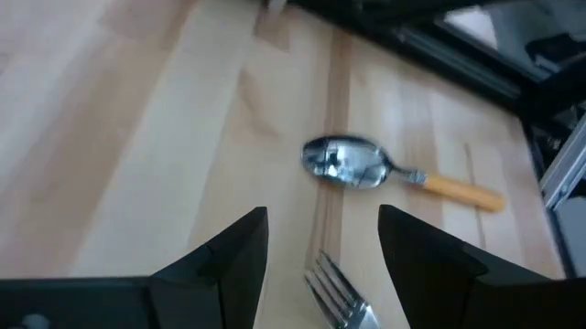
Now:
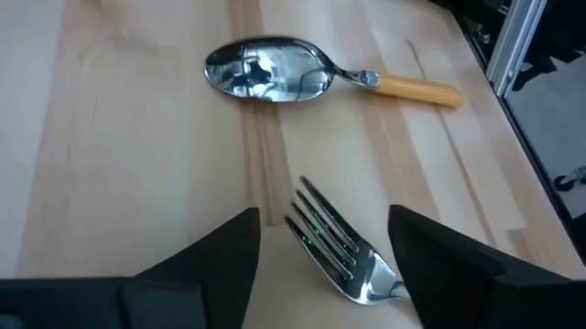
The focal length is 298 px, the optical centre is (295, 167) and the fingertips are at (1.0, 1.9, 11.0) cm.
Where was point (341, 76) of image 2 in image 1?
[396, 172]
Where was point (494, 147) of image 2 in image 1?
[525, 249]
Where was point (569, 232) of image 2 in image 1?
out of view
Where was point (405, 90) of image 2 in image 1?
[448, 190]
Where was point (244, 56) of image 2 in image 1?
[327, 148]
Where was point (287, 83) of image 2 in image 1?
[354, 171]
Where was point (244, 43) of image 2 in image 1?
[329, 139]
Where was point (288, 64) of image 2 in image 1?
[358, 158]
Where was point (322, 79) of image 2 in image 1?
[381, 173]
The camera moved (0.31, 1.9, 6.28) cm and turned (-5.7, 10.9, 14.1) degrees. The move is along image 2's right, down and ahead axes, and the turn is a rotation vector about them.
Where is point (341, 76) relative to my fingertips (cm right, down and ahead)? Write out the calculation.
Same point in image 1: (396, 172)
Lens distortion: small
With the camera's turn undone = (396, 172) rotated by (5.7, -10.9, -14.1) degrees = (332, 126)
Disparity in y = 126 − 76 = 50 px
Pixels from centre = 126 − 167 = -41 px
Depth = (focal length × move down − pixels from centre × move ahead) / disparity = (298 × 1.9 − (-41) × 6.28) / 50 = (566.2 − (-257.48)) / 50 = 823.68 / 50 = 16.5 cm
Right of the camera = (x − centre x) × depth / focal length = (341 − 295) × 16.5 / 298 = 2.5 cm
Down from the camera = (y − centre y) × depth / focal length = (76 − 167) × 16.5 / 298 = -5.0 cm
Offset = (right, down, depth) − fingertips = (2.5, -5.0, 16.5) − (1.0, 1.9, 11.0) = (1.5, -6.9, 5.5) cm
Would the fingertips close on that exact spot? no
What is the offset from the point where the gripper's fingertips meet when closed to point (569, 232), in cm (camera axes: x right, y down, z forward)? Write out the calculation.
Same point in image 1: out of view, so can't triangulate
Depth by eye ≈ 22.3 cm
Right of the camera ≈ 20.8 cm
Down from the camera ≈ 4.9 cm
Offset = (right, down, depth) − fingertips = (20.8, 4.9, 22.3) − (1.0, 1.9, 11.0) = (19.8, 3.0, 11.3) cm
Would the fingertips close on that exact spot? no
